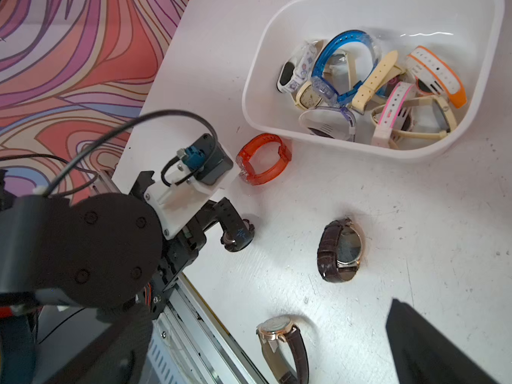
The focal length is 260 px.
**Give the two-axis move, ignoring depth, that centers the gripper on the blue watch at (323, 88).**
That's 56 millimeters to the right and 36 millimeters up.

**how far from the orange watch at (255, 179) are the gripper tips right now**
I estimate 263 millimeters.

**how far forward must the claw go to be level with the blue watch at (323, 88)**
249 millimeters ahead.

**How far are the gripper fingertips from the white storage box at (440, 10)?**
Looks like 310 millimeters.

